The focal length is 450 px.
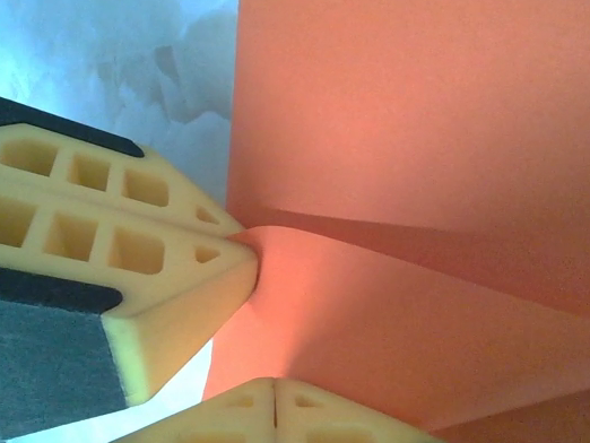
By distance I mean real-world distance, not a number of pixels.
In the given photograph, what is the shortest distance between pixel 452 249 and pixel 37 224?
73 millimetres

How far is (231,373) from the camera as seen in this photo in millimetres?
116

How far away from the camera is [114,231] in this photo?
0.277 feet

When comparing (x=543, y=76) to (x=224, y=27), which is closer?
(x=543, y=76)

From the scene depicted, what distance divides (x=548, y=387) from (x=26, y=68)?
223 millimetres

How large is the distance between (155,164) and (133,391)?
51 mm

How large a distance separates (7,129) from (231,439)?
0.251 ft

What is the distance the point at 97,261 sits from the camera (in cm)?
7.8

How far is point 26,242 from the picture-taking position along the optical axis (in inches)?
2.89

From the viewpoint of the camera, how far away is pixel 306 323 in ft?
0.303

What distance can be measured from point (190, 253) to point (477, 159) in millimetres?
56

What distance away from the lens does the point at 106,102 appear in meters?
0.148

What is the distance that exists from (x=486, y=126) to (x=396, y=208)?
0.020 metres

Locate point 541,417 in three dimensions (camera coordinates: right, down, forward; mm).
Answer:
(37, 29, 67)

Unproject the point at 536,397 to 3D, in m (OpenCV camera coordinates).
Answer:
(0.036, 0.026, 0.067)

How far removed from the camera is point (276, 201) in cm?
10.1

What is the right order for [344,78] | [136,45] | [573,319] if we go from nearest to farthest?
1. [573,319]
2. [344,78]
3. [136,45]

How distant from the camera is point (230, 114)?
108 millimetres

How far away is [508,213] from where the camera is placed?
0.228 feet

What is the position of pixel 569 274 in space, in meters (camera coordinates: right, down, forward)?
(0.039, 0.008, 0.065)

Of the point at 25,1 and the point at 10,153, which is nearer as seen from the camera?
the point at 10,153

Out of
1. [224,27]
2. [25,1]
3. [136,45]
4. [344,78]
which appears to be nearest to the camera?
[344,78]

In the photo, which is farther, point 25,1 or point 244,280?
point 25,1
